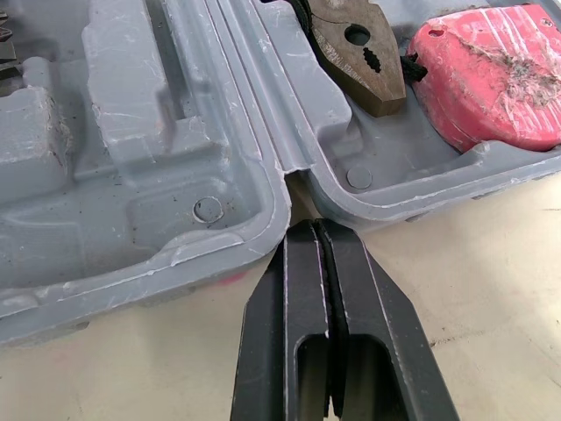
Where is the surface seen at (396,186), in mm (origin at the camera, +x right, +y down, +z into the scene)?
(31, -6, 92)

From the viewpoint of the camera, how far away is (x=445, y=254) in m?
0.109

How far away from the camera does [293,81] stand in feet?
0.339

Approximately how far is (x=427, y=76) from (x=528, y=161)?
42mm

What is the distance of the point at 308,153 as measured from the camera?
0.301 feet

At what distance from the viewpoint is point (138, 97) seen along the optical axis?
94 mm

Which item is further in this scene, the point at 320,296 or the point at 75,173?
the point at 75,173

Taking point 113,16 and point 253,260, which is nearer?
point 253,260

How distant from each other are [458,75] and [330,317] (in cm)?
8.9

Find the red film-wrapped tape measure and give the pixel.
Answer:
[500, 74]

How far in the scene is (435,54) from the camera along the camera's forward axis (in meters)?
0.112

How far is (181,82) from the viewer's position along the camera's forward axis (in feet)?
0.363

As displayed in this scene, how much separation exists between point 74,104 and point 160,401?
3.45 inches

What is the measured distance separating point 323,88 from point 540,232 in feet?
0.289

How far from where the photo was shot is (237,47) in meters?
0.104

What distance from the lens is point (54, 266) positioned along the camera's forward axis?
8.9 centimetres

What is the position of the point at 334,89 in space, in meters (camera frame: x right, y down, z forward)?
(0.016, -0.037, 0.105)

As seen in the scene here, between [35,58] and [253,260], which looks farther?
[35,58]
